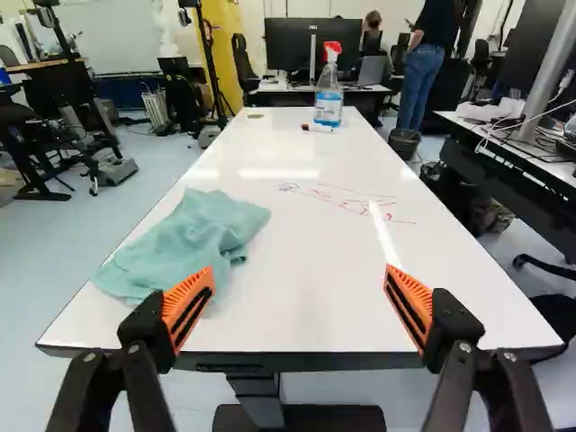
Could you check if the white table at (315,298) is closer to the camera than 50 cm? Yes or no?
Yes
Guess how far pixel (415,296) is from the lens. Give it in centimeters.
Approximately 13.5 cm.
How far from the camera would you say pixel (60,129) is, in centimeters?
Roughly 195.1 cm.
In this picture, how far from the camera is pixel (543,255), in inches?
Pixel (543,255) sits about 53.2 in away.
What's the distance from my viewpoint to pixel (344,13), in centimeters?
About 369.4 cm.
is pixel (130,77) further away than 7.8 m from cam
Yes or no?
No
